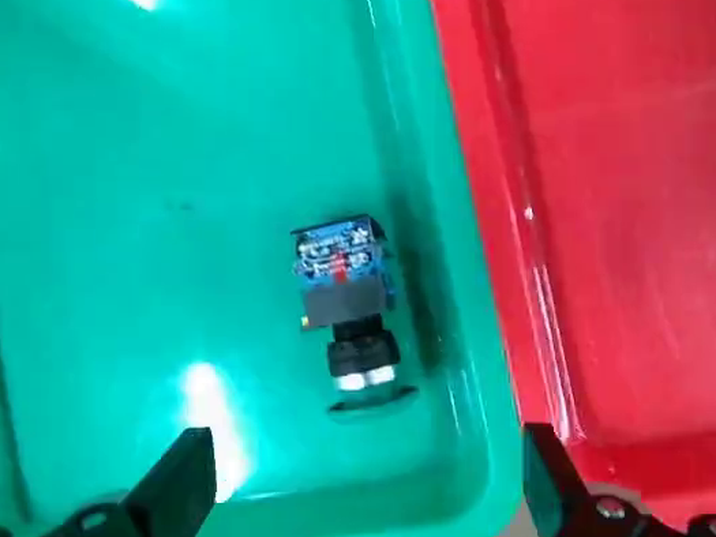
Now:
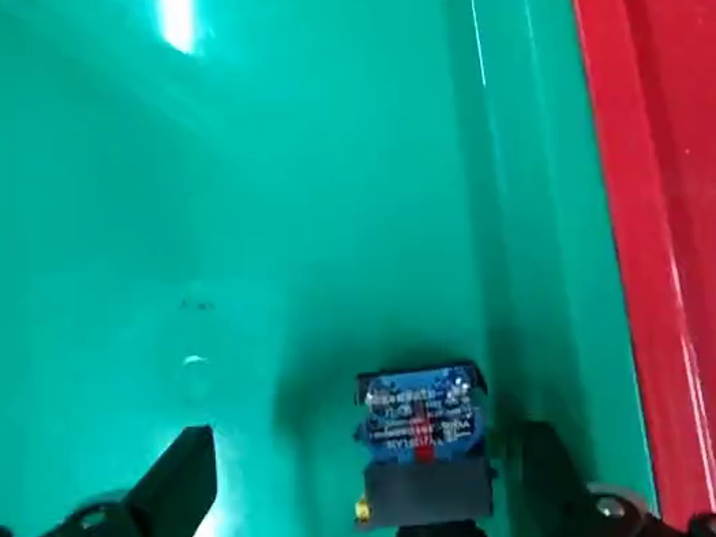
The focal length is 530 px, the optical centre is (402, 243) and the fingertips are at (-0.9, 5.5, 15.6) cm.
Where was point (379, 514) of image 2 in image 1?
[314, 319]
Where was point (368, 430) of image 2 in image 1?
[302, 267]
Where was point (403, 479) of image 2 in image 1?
[327, 295]
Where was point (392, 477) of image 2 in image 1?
[320, 295]
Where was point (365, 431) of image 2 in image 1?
[300, 268]
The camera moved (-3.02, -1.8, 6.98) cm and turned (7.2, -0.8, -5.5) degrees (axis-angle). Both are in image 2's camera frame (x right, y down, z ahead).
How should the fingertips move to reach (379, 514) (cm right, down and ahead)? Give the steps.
In image 1: (314, 319)
Lens distortion: small
Without the rotation = (314, 319) rotated by (-7.2, 0.8, 5.5) degrees = (309, 379)
Shift in y = 379 − 514 = -135 px
Pixels from centre = 379 − 243 = 136 px
Depth = (focal length × move down − pixels from centre × move ahead) / shift = (530 × (-1.8) − 136 × 6.98) / (-135) = (-954 − 949.28) / (-135) = -1903.28 / (-135) = 14.1 cm
Right of the camera = (x − centre x) × depth / focal length = (379 − 402) × 14.1 / 530 = -0.6 cm
Down from the camera = (y − centre y) × depth / focal length = (514 − 243) × 14.1 / 530 = 7.2 cm
From the fingertips = (right, down, depth) − fingertips = (-0.6, 7.2, 14.1) − (-0.9, 5.5, 15.6) = (0.3, 1.7, -1.5) cm
Between the fingers? maybe
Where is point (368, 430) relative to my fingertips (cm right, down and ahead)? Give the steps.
In image 1: (302, 267)
Lens distortion: small
Without the rotation = (302, 267) rotated by (-7.2, 0.8, 5.5) degrees = (303, 325)
Shift in y = 325 − 430 = -105 px
Pixels from centre = 325 − 243 = 82 px
Depth = (focal length × move down − pixels from centre × move ahead) / shift = (530 × (-1.8) − 82 × 6.98) / (-105) = (-954 − 572.36) / (-105) = -1526.36 / (-105) = 14.5 cm
Right of the camera = (x − centre x) × depth / focal length = (368 − 402) × 14.5 / 530 = -0.9 cm
Down from the camera = (y − centre y) × depth / focal length = (430 − 243) × 14.5 / 530 = 5.1 cm
From the fingertips = (right, down, depth) − fingertips = (-0.9, 5.1, 14.5) − (-0.9, 5.5, 15.6) = (0.0, -0.4, -1.1) cm
Between the fingers? yes
